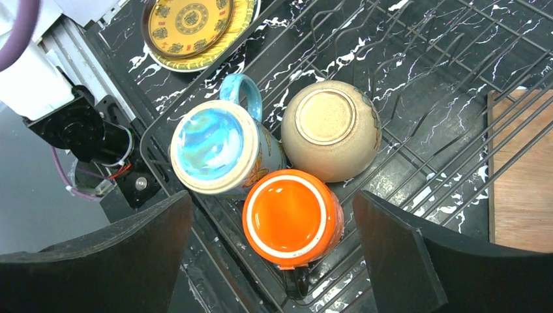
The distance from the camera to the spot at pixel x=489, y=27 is 31.1 centimeters.
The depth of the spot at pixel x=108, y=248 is 7.5 centimeters.
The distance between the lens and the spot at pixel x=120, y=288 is 8.1 centimeters.
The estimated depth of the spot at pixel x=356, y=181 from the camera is 33.6 centimeters.
